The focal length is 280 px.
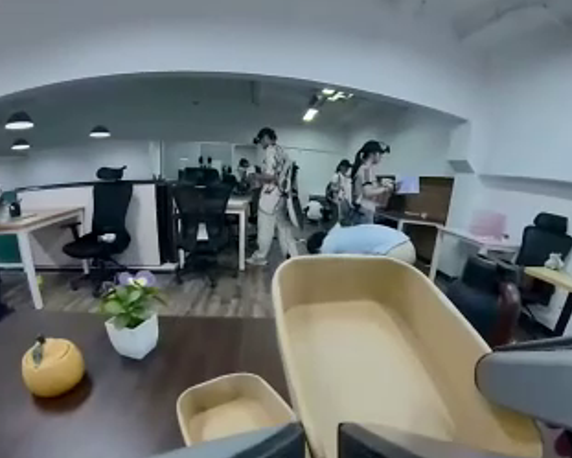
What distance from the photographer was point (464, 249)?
2.966m

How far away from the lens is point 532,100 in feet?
7.003

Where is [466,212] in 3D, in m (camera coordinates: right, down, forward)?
(2.232, -0.292, 3.098)

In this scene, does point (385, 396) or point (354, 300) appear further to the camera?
point (354, 300)

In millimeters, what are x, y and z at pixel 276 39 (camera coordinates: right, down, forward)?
(-124, -1912, 2650)

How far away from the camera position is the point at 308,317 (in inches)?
6.71

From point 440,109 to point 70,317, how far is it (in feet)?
11.810

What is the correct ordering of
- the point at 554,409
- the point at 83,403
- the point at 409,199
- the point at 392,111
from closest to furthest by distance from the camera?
the point at 554,409 < the point at 83,403 < the point at 409,199 < the point at 392,111

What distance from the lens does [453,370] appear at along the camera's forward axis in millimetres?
126

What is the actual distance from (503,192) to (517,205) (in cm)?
26.1

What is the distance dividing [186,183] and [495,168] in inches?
125.58

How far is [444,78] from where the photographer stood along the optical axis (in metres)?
2.808

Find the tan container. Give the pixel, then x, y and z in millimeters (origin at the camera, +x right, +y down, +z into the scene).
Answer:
(236,409), at (-70, 227, 306)

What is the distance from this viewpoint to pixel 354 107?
5.723 meters

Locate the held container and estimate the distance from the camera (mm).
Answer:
[365, 346], 154 mm

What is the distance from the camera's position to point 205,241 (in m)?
2.579

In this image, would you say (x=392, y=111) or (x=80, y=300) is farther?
(x=392, y=111)

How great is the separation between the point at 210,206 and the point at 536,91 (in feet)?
11.047

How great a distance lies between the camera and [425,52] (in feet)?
9.019
